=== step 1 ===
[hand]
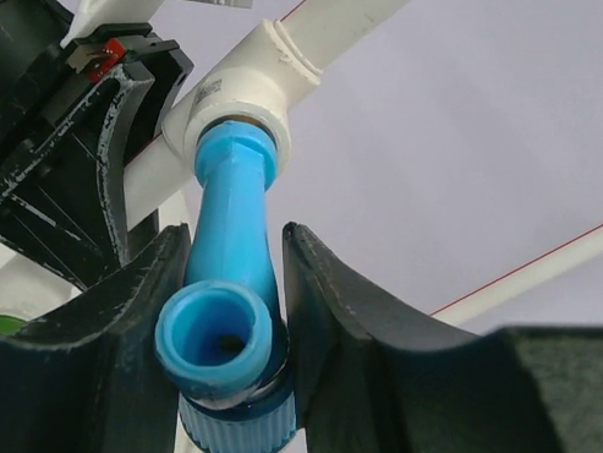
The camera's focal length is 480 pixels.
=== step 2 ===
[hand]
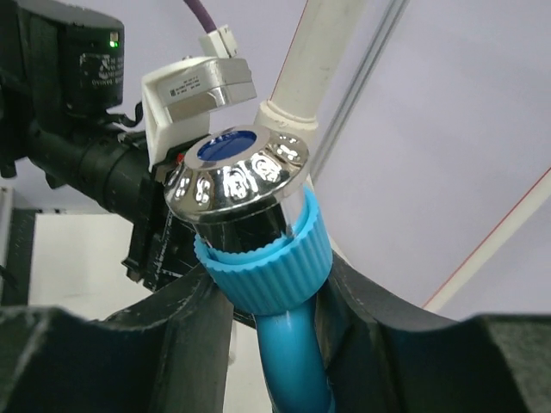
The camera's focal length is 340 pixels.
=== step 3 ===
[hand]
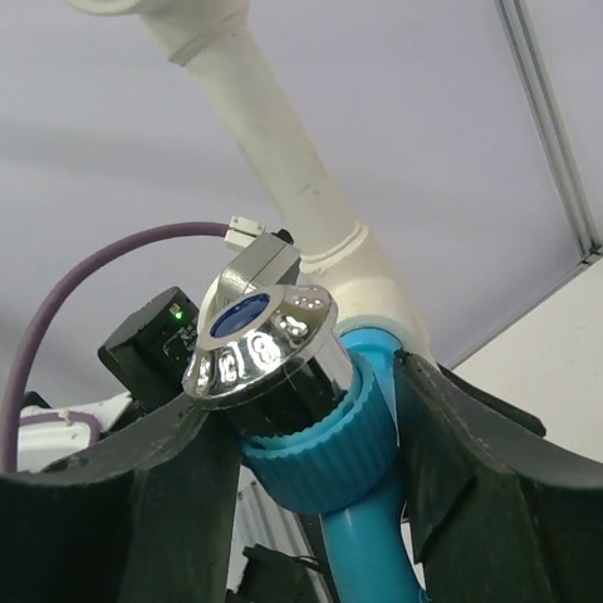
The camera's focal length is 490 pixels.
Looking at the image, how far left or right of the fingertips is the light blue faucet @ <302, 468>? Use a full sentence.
Lining my fingers up with the light blue faucet @ <302, 468> takes a sideways move of 0.4 cm left.
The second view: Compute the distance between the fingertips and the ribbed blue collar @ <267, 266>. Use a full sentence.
The straight-line distance between the gripper tips and the ribbed blue collar @ <267, 266> is 6.3 cm.
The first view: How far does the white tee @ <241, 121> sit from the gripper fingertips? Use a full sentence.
The white tee @ <241, 121> lies roughly 3.9 cm from the fingertips.
